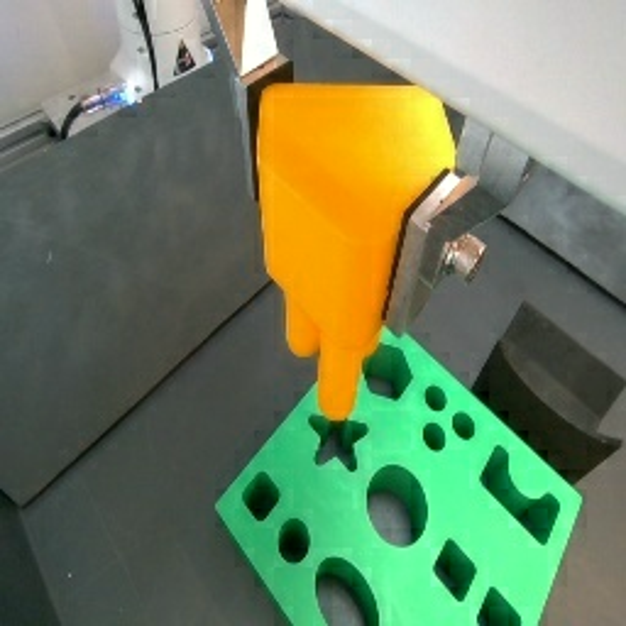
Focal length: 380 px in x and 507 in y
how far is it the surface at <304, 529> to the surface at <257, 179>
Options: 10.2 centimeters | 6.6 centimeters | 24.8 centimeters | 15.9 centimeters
24.8 centimeters
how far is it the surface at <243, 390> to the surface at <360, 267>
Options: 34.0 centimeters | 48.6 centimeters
34.0 centimeters
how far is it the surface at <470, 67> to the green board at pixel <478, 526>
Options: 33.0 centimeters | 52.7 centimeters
33.0 centimeters
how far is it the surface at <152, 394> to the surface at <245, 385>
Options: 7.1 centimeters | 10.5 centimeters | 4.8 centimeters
10.5 centimeters
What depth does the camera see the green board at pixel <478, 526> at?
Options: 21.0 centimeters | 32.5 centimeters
32.5 centimeters
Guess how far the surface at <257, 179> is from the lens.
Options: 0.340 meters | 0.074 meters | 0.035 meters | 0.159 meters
0.159 meters
